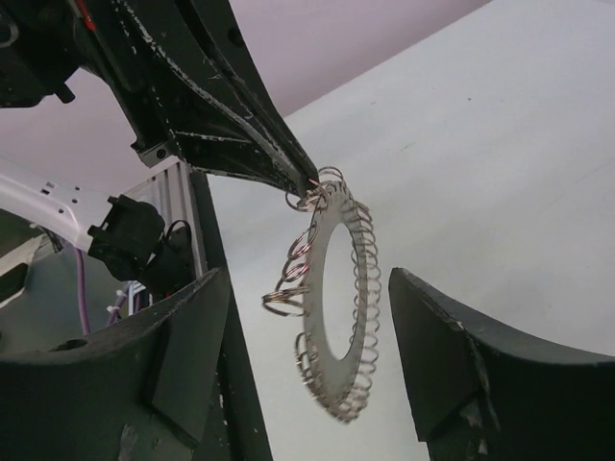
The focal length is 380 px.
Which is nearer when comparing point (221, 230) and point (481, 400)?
point (481, 400)

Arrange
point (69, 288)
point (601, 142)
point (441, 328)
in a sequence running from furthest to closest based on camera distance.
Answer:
point (69, 288), point (601, 142), point (441, 328)

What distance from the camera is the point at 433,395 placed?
0.095m

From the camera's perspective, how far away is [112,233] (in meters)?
0.442

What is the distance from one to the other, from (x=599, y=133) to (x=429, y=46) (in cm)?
35.5

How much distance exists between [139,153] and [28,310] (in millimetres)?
635

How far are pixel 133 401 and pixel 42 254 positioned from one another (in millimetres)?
866

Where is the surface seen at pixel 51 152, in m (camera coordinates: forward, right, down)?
(0.683, -0.478, -0.149)

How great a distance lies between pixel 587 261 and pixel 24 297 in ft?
2.876

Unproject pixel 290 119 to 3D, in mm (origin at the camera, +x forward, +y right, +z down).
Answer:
(716, -40, -217)

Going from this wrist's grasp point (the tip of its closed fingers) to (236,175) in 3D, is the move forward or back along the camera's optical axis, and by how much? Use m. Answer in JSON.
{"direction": "forward", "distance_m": 0.066}

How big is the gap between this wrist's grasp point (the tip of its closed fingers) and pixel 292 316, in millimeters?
313

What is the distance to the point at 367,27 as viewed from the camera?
2.330ft

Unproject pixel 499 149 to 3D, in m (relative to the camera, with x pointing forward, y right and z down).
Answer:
(0.486, 0.244, -0.109)

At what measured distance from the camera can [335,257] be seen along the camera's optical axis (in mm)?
480

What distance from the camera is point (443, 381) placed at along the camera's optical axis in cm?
8.9

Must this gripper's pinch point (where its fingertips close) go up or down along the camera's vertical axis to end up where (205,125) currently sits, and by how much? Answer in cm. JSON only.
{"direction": "up", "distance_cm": 7.6}

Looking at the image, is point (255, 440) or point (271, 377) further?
point (271, 377)

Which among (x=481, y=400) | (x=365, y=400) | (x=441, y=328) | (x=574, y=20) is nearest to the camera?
(x=481, y=400)

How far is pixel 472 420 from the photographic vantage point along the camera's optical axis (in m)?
0.073

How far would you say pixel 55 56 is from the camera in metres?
0.246

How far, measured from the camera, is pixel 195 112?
8.03 inches

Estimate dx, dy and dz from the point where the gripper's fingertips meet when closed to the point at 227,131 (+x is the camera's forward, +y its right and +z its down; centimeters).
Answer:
(5.0, -4.4, -7.1)

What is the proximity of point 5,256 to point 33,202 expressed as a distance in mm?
552

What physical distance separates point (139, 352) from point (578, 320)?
382mm

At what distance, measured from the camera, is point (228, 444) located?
382 mm

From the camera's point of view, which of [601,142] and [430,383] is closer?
[430,383]
